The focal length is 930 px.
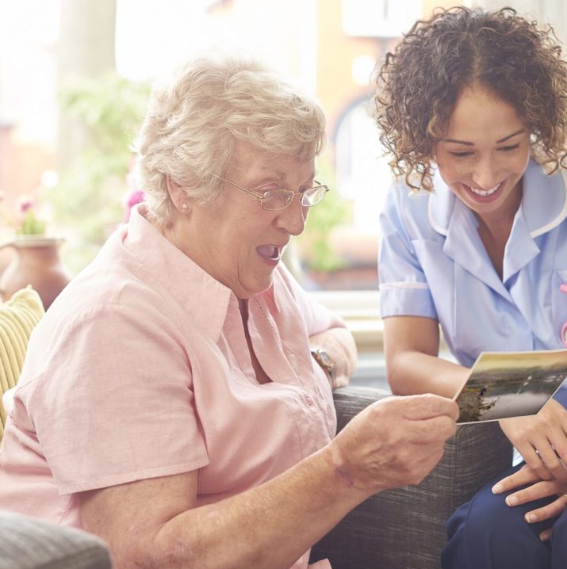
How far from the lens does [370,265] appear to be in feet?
10.6

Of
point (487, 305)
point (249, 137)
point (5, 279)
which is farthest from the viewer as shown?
point (5, 279)

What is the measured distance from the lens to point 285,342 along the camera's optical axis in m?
1.61

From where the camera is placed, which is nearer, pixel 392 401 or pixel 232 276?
pixel 392 401

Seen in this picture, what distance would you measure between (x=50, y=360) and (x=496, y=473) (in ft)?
2.96

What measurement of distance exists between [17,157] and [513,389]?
2.20 m

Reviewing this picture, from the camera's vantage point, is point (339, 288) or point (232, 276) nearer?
point (232, 276)

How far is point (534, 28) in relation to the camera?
1.76 meters

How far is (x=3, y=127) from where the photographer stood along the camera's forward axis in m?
3.03

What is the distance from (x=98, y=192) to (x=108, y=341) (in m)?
1.84

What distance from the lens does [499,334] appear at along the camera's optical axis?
1807mm

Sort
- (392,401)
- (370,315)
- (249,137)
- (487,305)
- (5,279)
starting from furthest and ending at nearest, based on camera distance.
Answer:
(370,315) → (5,279) → (487,305) → (249,137) → (392,401)

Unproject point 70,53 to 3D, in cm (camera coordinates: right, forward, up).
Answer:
(-69, 302, 75)

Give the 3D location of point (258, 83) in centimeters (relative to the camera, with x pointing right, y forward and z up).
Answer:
(-4, 140, 30)

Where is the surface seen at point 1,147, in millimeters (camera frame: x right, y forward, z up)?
(-921, 3031, 449)

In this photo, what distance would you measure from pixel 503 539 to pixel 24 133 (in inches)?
85.5

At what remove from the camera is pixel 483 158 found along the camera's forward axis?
65.4 inches

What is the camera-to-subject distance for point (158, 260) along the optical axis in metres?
1.36

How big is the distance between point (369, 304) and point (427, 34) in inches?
60.3

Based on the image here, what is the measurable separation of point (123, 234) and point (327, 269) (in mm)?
1777

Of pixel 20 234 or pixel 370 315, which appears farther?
pixel 370 315

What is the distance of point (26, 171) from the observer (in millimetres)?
3063

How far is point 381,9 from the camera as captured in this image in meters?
3.20
